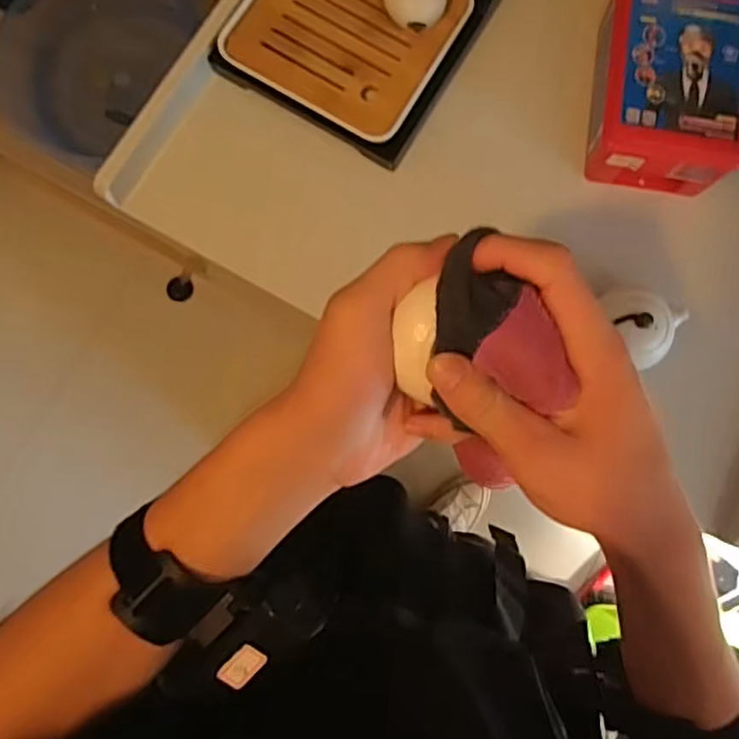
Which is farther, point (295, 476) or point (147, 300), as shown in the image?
point (147, 300)

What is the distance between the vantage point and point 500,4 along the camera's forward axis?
70.0 centimetres

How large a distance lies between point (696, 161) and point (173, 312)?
119.3 cm

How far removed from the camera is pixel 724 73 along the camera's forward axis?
1.853 feet

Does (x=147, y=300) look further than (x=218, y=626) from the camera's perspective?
Yes

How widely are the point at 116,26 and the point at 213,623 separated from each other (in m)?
0.990

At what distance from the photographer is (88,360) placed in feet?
5.017

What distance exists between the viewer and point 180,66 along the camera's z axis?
67.7 cm

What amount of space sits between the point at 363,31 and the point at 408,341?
1.636 ft

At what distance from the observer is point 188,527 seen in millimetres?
326

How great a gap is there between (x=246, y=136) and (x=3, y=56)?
1.704 feet

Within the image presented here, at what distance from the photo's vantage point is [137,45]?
1.057 metres

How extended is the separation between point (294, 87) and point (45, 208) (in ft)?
3.241

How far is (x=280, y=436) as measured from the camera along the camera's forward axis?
1.021ft

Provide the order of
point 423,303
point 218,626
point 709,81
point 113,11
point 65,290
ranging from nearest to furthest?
point 423,303, point 218,626, point 709,81, point 113,11, point 65,290

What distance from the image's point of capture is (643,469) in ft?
0.895

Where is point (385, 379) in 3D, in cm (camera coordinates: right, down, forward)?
(0.9, 0.3, 29.9)

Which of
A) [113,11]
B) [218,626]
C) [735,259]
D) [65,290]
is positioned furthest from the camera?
[65,290]

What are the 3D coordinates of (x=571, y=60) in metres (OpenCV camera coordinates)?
(0.224, -0.341, 0.683)

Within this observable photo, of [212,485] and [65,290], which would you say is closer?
[212,485]

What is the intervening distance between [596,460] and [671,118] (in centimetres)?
44.1

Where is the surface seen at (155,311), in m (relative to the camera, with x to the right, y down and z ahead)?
(-0.452, -0.134, 1.522)

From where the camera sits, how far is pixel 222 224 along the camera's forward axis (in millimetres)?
739
